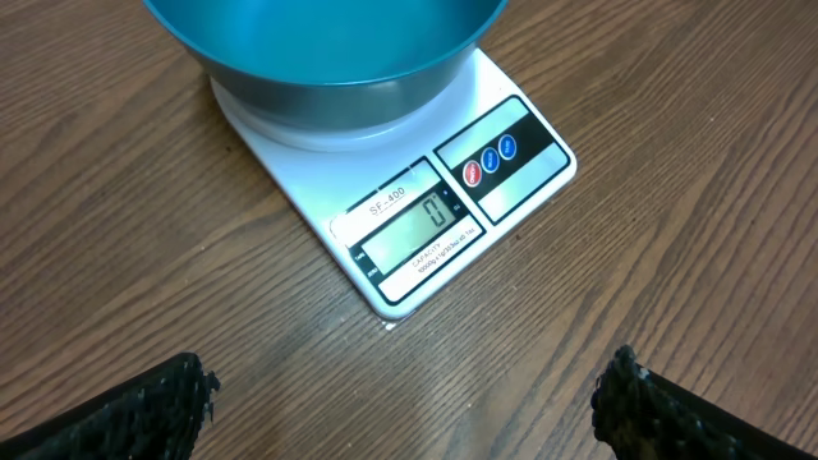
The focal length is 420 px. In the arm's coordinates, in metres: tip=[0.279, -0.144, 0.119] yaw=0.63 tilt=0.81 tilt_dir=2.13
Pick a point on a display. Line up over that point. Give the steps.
Display: pixel (427, 217)
Where the gripper would land: (389, 380)
Error right in the image ≈ 0.018 m
Error up in the image ≈ 0.084 m
Image right, in the arm's axes = (cos(yaw), sin(yaw)) = (cos(0.63), sin(0.63)) = (0.808, 0.589)
Image up, in the arm's axes = (-sin(yaw), cos(yaw)) = (-0.589, 0.808)
Move = error right × image right + error up × image up = 0.018 × (0.808, 0.589) + 0.084 × (-0.589, 0.808) = (-0.035, 0.078) m
Goal = tip + move = (0.279, -0.144) + (-0.035, 0.078) = (0.244, -0.066) m
Length of the move = √((-0.035)² + 0.078²) = 0.085 m
Already lined up (within 0.02 m)? 0.085 ≥ 0.02, so no
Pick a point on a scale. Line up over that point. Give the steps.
Scale: pixel (410, 191)
Where the gripper would land: (389, 380)
Error right in the image ≈ 0.008 m
Error up in the image ≈ 0.098 m
Image right, in the arm's axes = (cos(yaw), sin(yaw)) = (cos(0.63), sin(0.63)) = (0.808, 0.589)
Image up, in the arm's axes = (-sin(yaw), cos(yaw)) = (-0.589, 0.808)
Move = error right × image right + error up × image up = 0.008 × (0.808, 0.589) + 0.098 × (-0.589, 0.808) = (-0.051, 0.084) m
Goal = tip + move = (0.279, -0.144) + (-0.051, 0.084) = (0.228, -0.060) m
Length of the move = √((-0.051)² + 0.084²) = 0.098 m
Already lined up (within 0.02 m)? 0.098 ≥ 0.02, so no
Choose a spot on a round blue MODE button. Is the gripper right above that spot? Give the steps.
Round blue MODE button: pixel (490, 159)
Where the gripper would land: (389, 380)
Error right in the image ≈ 0.054 m
Error up in the image ≈ 0.122 m
Image right, in the arm's axes = (cos(yaw), sin(yaw)) = (cos(0.63), sin(0.63)) = (0.808, 0.589)
Image up, in the arm's axes = (-sin(yaw), cos(yaw)) = (-0.589, 0.808)
Move = error right × image right + error up × image up = 0.054 × (0.808, 0.589) + 0.122 × (-0.589, 0.808) = (-0.028, 0.130) m
Goal = tip + move = (0.279, -0.144) + (-0.028, 0.130) = (0.251, -0.014) m
Length of the move = √((-0.028)² + 0.130²) = 0.133 m
Lined up (within 0.02 m)? 0.133 ≥ 0.02, so no
